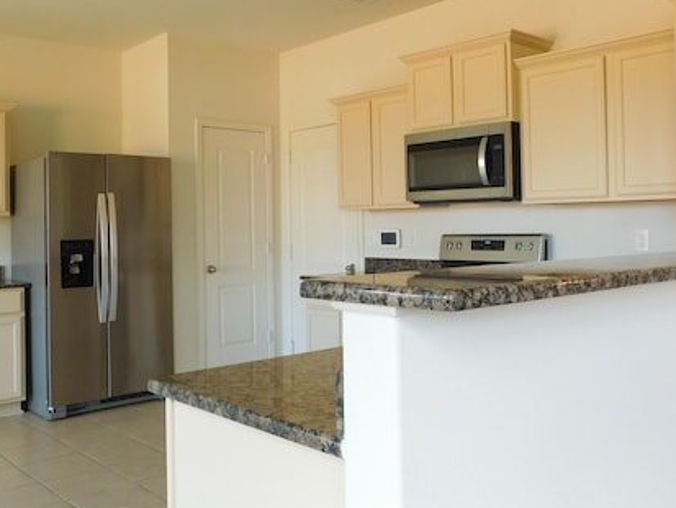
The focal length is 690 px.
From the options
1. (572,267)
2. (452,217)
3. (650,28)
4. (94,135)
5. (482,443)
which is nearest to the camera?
(482,443)

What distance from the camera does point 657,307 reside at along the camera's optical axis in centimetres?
151

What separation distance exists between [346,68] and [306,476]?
418cm

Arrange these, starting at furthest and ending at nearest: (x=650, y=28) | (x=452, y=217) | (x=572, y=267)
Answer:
(x=452, y=217) → (x=650, y=28) → (x=572, y=267)

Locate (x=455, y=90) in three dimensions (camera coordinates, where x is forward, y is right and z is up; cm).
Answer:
(381, 66, 91)

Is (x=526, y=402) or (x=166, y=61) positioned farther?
(x=166, y=61)

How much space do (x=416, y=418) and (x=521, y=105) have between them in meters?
2.92

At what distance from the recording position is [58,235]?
4.39 metres

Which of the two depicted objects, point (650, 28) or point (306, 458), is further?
point (650, 28)

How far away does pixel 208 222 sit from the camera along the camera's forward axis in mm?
5246

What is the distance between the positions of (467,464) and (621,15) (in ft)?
10.2

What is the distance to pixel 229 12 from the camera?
4.48 m

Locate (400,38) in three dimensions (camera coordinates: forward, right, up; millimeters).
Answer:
(4640, 424, 1467)

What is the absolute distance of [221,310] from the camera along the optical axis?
5.32m

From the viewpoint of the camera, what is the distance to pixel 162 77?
5.01m

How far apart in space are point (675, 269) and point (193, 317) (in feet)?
14.0

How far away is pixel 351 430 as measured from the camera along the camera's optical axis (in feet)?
3.48

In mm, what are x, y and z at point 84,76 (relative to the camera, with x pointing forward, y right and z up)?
(5291, -1953, 1369)

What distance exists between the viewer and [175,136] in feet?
16.4

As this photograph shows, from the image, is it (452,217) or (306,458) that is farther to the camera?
(452,217)

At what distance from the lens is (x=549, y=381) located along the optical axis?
1.21m

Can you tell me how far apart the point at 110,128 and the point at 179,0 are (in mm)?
1576

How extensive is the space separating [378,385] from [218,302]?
14.5ft
